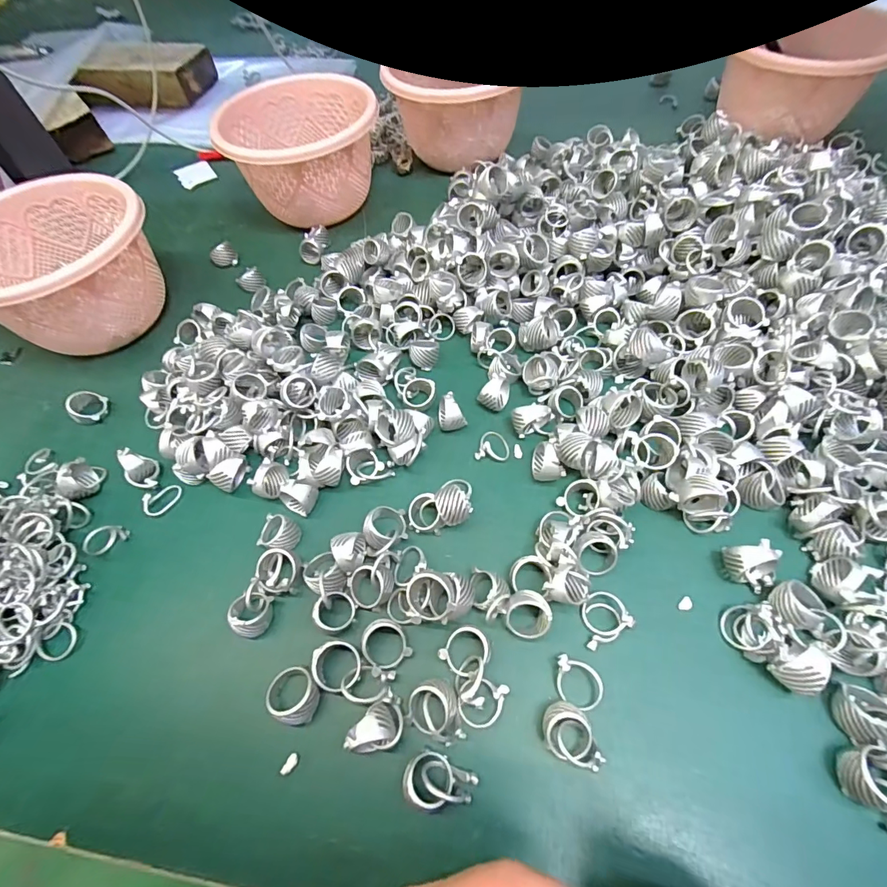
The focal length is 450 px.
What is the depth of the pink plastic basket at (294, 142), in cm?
44.3
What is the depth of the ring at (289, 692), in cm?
22.9
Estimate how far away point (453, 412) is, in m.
0.30
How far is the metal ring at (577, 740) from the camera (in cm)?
21.2
